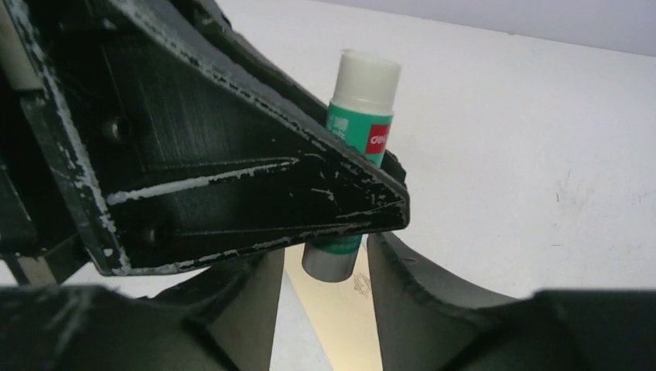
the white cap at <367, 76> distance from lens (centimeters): 8.8
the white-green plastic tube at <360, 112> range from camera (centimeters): 9.1
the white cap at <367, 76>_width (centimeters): 1.6
